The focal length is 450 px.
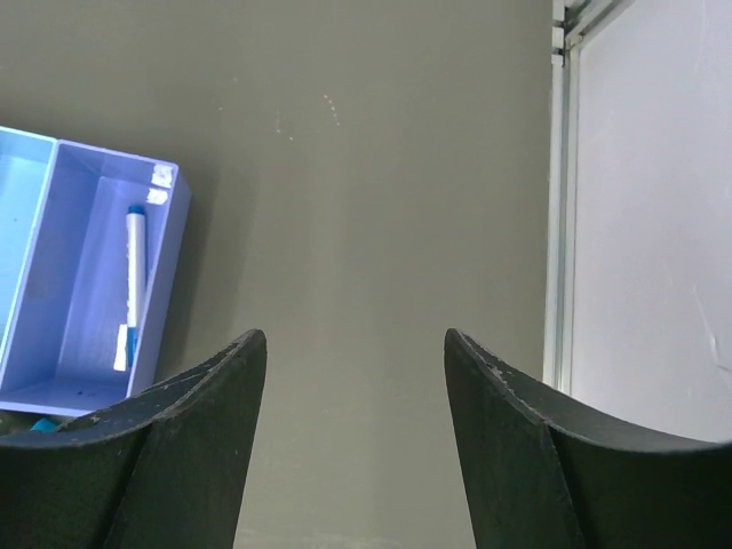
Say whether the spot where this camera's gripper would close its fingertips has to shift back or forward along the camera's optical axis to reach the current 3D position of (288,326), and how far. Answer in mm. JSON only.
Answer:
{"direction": "forward", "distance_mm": 221}

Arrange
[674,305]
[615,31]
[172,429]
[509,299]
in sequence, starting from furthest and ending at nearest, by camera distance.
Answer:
[615,31] > [509,299] > [674,305] > [172,429]

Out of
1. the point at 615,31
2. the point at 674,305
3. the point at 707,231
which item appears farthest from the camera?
the point at 615,31

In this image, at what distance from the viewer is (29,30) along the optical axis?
352mm

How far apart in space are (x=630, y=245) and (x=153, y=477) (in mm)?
425

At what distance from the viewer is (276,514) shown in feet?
1.169

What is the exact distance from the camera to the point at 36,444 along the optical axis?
0.050 meters

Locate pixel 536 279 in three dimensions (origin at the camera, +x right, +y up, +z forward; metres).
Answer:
(0.158, -0.001, 0.412)

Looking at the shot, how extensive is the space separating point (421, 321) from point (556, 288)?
0.474 feet

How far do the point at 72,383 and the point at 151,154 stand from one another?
0.185 meters

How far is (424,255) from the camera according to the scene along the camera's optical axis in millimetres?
395

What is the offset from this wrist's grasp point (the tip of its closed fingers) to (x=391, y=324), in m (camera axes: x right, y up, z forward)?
(0.026, -0.019, 0.236)

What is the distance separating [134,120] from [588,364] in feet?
1.521

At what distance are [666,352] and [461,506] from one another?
0.209 meters

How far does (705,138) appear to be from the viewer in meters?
0.329

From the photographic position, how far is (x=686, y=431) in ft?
1.058

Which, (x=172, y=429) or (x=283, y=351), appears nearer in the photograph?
(x=172, y=429)

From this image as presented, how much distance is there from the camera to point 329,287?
0.378 meters

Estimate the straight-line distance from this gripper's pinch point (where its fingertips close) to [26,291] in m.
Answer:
0.241

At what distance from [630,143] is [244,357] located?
420 mm

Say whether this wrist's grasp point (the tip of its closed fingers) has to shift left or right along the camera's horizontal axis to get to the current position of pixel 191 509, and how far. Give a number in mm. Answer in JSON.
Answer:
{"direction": "left", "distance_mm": 29}

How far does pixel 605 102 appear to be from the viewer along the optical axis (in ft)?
1.445

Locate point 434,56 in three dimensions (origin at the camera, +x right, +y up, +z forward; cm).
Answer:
(6.3, 20.4, 41.1)

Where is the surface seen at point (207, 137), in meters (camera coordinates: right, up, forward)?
(-0.131, 0.116, 0.370)

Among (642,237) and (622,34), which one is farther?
(622,34)

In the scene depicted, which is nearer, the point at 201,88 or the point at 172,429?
the point at 172,429

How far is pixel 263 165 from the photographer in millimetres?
376
